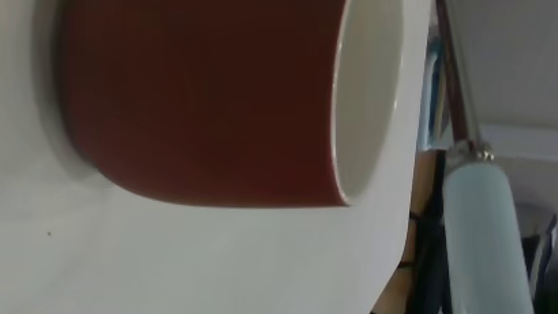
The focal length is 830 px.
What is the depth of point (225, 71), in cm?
22.2
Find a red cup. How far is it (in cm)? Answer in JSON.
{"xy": [228, 56], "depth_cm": 22.1}
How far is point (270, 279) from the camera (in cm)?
47.6
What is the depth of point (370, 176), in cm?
26.6
